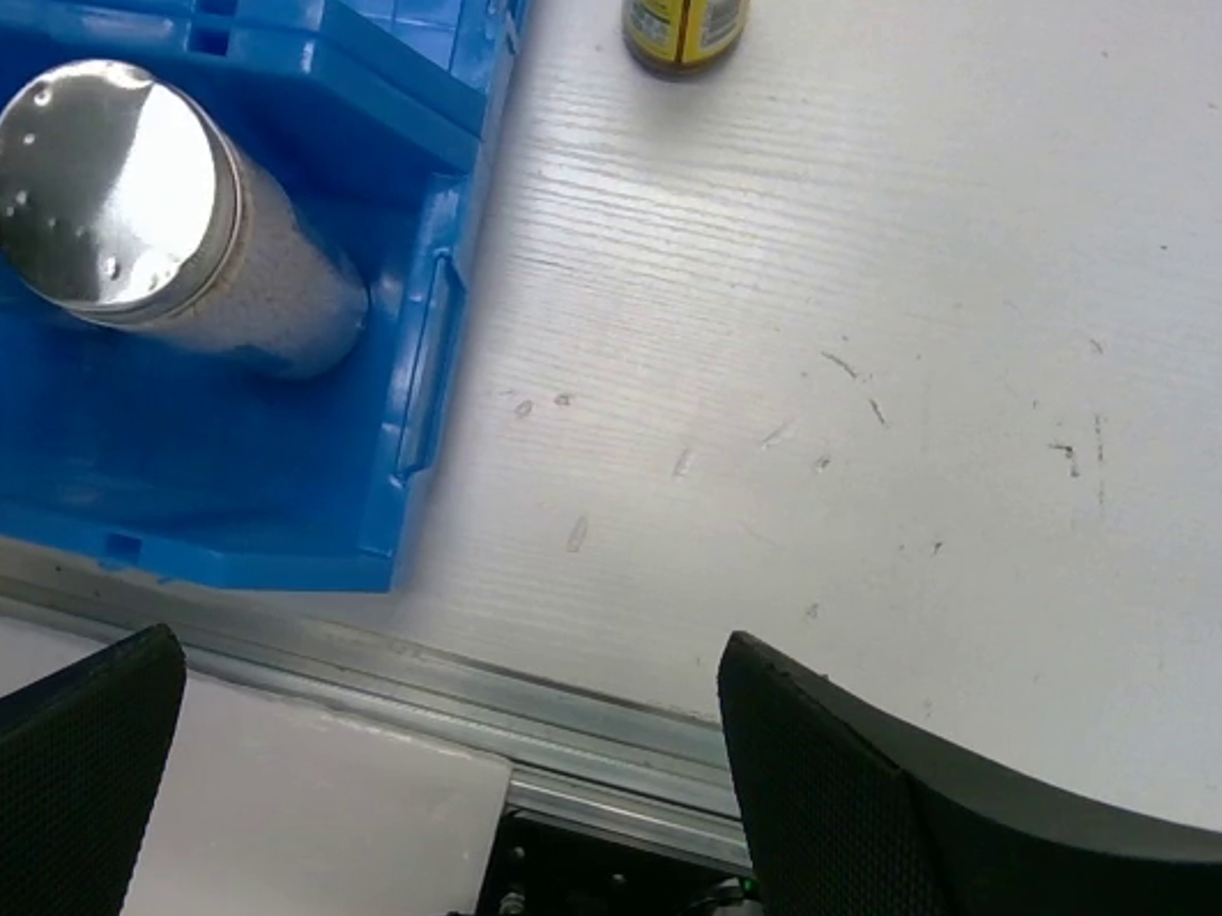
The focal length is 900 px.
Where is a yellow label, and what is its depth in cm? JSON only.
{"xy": [686, 26], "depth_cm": 29.4}
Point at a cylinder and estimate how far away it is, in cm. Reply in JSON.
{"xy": [134, 217], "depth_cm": 20.4}
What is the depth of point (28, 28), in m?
0.248
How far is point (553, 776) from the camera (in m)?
0.360
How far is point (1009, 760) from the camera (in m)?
0.335
